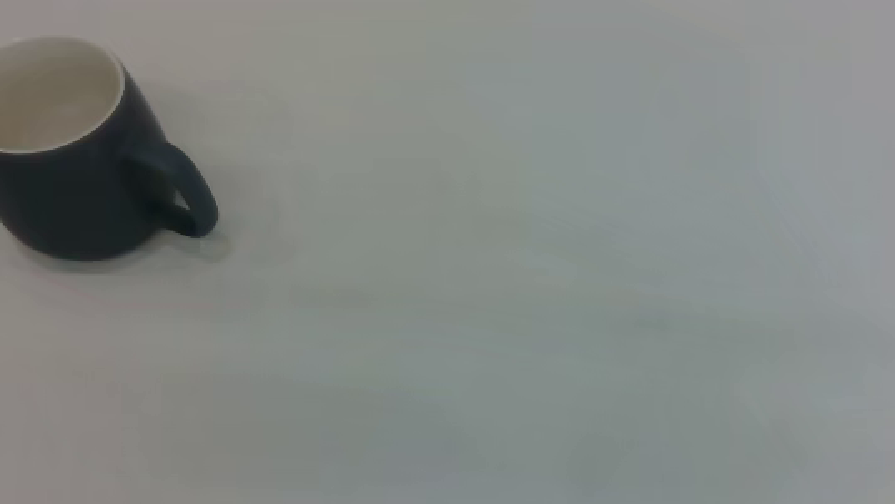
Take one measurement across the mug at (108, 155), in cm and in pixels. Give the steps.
True span: about 11.1 cm
Edges: (108, 52), (108, 258)
Apparent span = 258 - 52 = 206 px
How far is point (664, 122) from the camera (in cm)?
61.3
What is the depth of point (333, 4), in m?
0.66
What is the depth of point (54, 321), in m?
0.54
